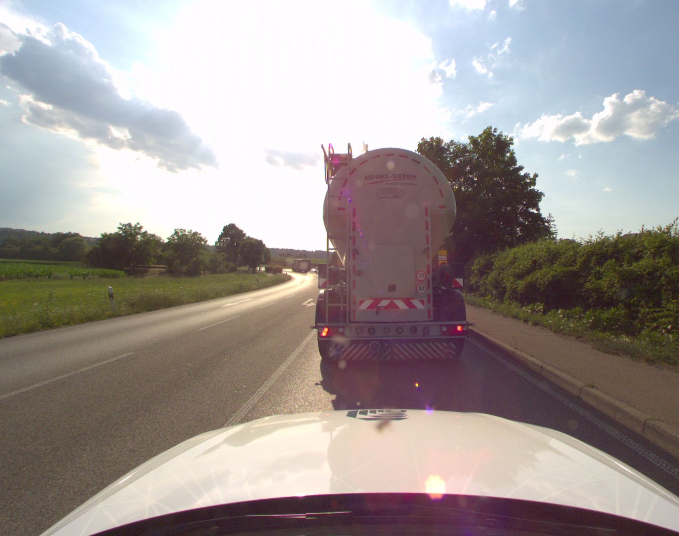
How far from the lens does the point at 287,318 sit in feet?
40.7

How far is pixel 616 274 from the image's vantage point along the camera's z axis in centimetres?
733

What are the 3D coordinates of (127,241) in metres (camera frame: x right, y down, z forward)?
(-39.15, -4.93, 72.64)

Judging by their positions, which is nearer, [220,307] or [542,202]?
[220,307]

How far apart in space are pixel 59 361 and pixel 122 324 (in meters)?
4.94

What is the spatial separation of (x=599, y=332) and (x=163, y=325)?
1123cm

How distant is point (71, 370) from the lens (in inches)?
237

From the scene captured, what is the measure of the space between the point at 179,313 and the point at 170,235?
2758 inches

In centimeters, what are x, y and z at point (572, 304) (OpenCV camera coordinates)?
(616, 95, 919)

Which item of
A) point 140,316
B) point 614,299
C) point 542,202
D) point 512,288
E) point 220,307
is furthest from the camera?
point 542,202

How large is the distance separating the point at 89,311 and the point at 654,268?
16.1m

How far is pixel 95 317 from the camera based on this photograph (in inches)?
502

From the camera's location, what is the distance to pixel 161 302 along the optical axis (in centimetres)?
1664

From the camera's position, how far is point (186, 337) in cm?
900

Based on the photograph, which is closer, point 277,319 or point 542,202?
point 277,319

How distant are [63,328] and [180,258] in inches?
2871

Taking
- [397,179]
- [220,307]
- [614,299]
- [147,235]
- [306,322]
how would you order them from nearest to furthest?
[397,179], [614,299], [306,322], [220,307], [147,235]

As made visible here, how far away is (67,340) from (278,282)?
1396 inches

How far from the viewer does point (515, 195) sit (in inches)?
916

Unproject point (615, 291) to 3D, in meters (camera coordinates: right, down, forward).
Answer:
(6.12, 0.51, 7.60)

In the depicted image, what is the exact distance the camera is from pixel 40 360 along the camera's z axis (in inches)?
271

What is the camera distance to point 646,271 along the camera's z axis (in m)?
6.77
